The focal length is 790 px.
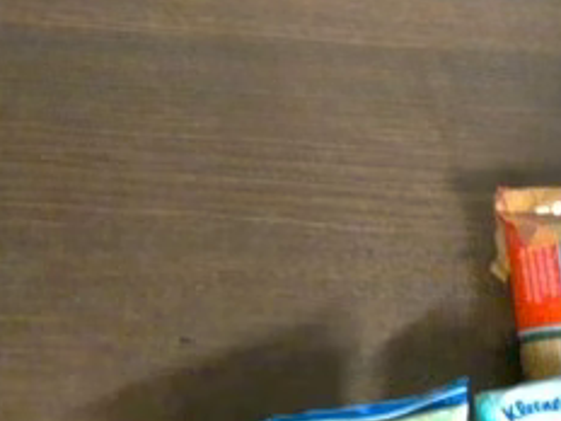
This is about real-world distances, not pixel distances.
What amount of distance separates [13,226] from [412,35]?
0.236 meters

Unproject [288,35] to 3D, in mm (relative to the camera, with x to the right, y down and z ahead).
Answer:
(3, -92, 428)

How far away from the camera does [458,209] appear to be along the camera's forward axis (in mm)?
415

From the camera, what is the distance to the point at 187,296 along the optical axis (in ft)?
1.213

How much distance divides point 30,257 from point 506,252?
0.228m

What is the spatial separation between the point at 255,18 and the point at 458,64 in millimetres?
113

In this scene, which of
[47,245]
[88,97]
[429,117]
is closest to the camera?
[47,245]

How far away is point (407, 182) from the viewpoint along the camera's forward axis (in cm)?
41.3

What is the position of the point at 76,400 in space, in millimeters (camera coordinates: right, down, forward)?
(-92, 86, 342)

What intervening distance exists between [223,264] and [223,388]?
0.059 m

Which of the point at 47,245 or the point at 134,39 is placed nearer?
the point at 47,245

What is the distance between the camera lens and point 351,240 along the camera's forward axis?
1.300ft

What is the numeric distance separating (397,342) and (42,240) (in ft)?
0.581

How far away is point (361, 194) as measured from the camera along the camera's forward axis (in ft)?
1.332

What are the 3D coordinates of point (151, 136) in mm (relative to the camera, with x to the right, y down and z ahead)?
(-66, -37, 393)

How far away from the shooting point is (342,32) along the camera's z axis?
0.435 metres

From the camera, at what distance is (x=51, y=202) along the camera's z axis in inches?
14.60

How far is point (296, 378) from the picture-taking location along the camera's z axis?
14.44 inches

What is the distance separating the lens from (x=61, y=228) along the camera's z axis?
0.368m

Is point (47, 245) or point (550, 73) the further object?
point (550, 73)

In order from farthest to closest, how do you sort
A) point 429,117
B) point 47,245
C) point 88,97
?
point 429,117 > point 88,97 > point 47,245

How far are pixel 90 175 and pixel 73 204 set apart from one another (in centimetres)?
1.7

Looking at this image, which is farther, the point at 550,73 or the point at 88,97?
the point at 550,73
